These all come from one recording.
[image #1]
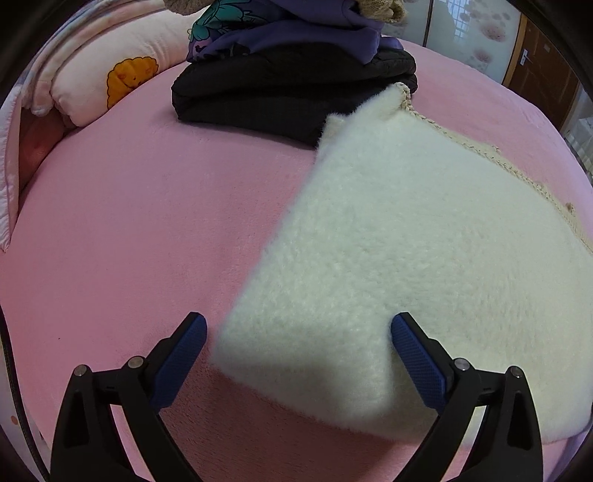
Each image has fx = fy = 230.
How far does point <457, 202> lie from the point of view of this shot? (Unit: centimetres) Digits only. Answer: 13.9
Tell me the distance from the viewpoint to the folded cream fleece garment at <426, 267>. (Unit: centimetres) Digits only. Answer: 11.6
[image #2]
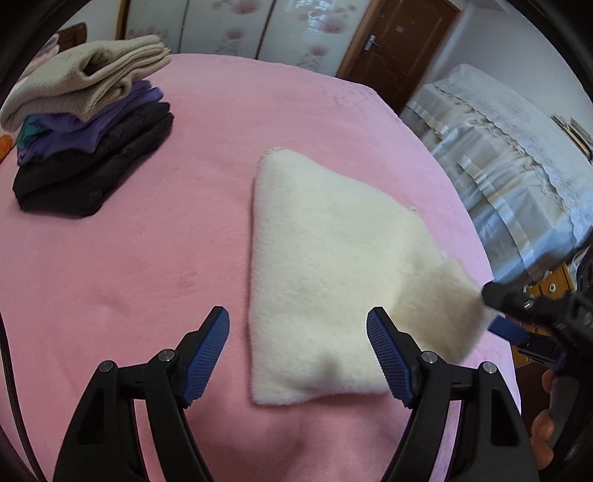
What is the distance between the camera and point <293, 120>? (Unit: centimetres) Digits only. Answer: 52.2
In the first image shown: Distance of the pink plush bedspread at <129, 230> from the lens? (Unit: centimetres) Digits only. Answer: 15.4
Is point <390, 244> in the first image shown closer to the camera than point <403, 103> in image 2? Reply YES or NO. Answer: YES
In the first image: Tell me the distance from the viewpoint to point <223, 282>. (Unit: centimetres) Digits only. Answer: 12.9
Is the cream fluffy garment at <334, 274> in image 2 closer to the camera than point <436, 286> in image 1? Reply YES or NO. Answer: NO
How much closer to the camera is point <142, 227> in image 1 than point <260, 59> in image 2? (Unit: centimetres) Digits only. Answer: 121.5
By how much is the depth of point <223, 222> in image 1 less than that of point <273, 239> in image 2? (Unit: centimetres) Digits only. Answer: 9.3
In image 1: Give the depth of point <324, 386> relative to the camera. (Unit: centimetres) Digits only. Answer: 9.4
